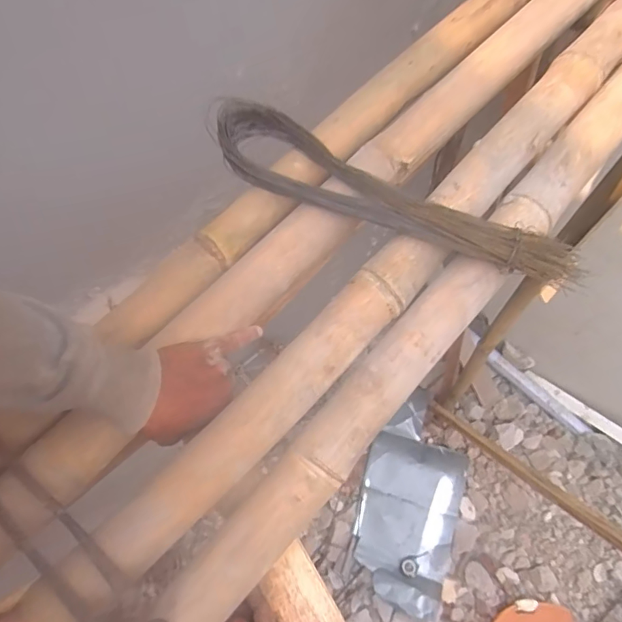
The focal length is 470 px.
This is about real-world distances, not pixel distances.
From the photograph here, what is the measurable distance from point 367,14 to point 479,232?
2.387 ft

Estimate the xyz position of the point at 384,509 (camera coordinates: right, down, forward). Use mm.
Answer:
(327, 877, 2094)

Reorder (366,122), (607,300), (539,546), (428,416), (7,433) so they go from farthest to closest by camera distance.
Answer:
(428,416), (539,546), (607,300), (366,122), (7,433)

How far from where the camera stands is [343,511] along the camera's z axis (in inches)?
80.91

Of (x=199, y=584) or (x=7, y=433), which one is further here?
(x=7, y=433)

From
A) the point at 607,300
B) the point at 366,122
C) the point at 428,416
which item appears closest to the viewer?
the point at 366,122

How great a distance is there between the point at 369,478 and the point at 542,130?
1870 millimetres

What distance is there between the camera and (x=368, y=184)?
1.677 feet

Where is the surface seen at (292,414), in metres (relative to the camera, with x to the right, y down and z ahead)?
(-0.018, 0.100, 0.455)

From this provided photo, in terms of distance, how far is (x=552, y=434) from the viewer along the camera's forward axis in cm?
215.9

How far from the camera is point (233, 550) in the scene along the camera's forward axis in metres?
0.418

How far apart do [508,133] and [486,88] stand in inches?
3.46

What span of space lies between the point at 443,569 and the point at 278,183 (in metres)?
1.990

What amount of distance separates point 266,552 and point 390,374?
0.650 ft

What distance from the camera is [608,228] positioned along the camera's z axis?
1475 mm

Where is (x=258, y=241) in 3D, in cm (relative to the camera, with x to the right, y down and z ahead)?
(-5.9, -7.8, 53.2)

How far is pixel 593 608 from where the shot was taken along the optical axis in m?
1.823

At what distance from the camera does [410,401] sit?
7.219ft

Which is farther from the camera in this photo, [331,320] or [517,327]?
[517,327]

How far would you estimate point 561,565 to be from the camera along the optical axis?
1896 mm

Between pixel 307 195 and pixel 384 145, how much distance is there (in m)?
0.112

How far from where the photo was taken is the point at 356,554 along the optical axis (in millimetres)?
2052

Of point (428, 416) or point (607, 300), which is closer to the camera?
point (607, 300)
